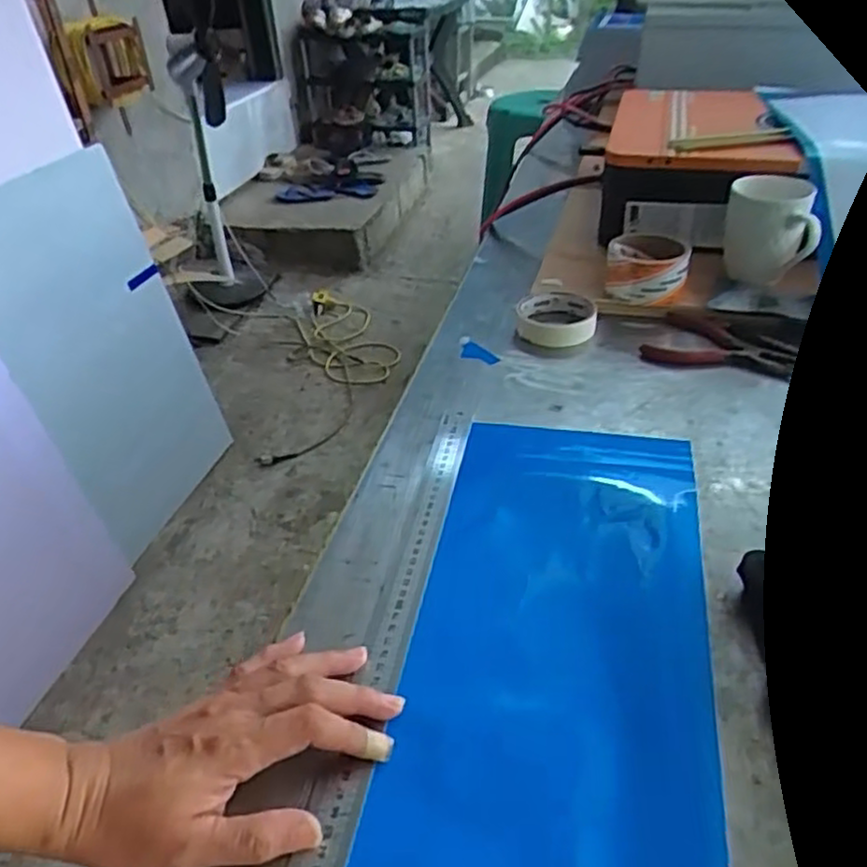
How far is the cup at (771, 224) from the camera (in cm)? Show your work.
Edge pixels: (770, 174), (770, 286)
Real size ~ 12.1 cm
Size in pixels = 286 - 174 = 112 px
Focal length ~ 720 px
Depth = focal length * real size / size in pixels = 720 * 12.1 / 112 = 77.8 cm
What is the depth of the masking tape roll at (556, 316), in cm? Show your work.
Edge pixels: (516, 320), (597, 320)
Real size ~ 8.7 cm
Size in pixels = 597 - 516 = 81 px
Depth = focal length * real size / size in pixels = 720 * 8.7 / 81 = 77.3 cm
